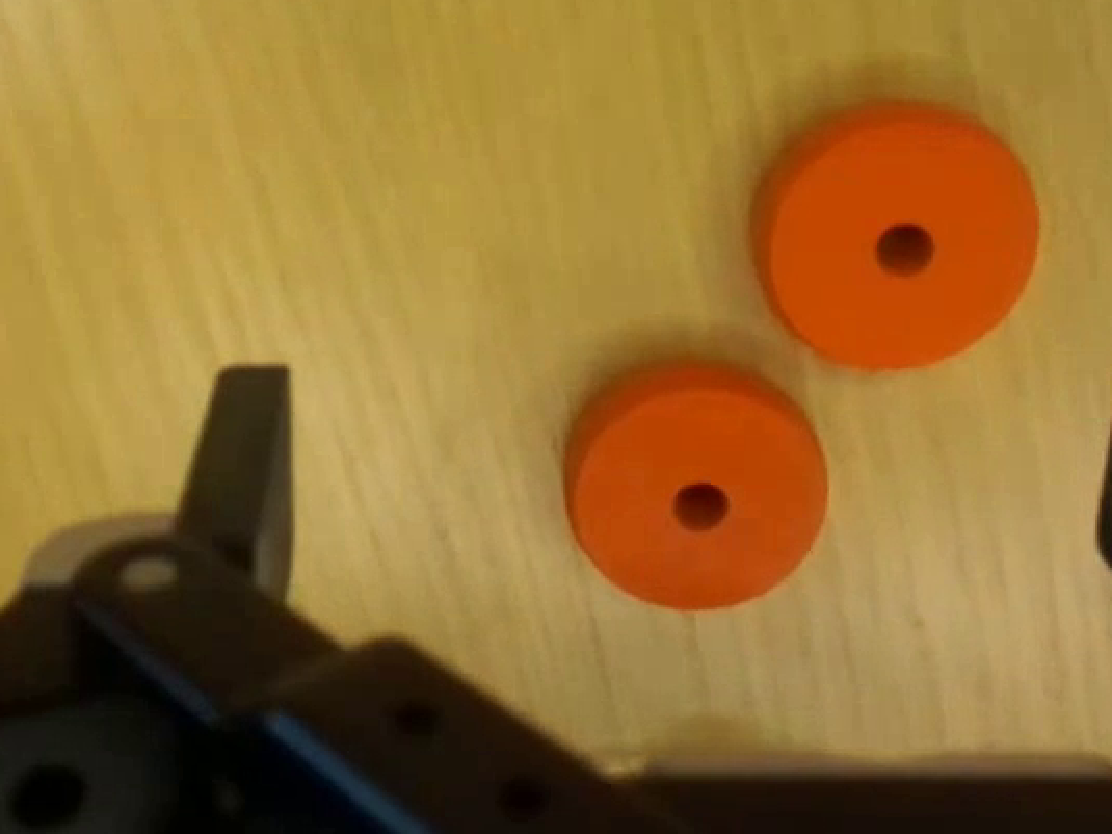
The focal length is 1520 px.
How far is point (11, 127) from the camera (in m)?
0.213
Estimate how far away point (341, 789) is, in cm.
8.6
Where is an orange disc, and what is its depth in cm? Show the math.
Pixel: (693, 444)
Edges: (566, 485), (826, 485)
Apparent size = 826 - 566 = 260 px
Real size ~ 3.6 cm
Distance from the camera = focal length * real size / apparent size = 1520 * 3.6 / 260 = 21.0 cm
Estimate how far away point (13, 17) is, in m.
0.208
